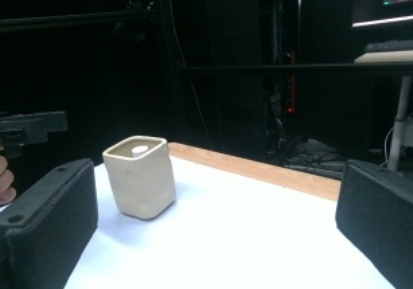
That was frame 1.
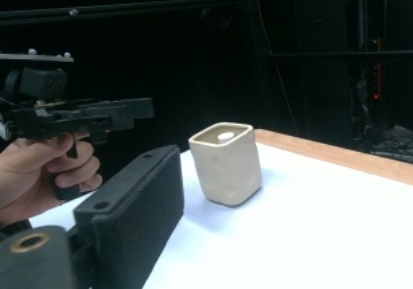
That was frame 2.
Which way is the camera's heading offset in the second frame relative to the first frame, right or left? Left
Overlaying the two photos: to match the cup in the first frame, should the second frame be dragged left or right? Left
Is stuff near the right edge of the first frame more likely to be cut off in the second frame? Yes
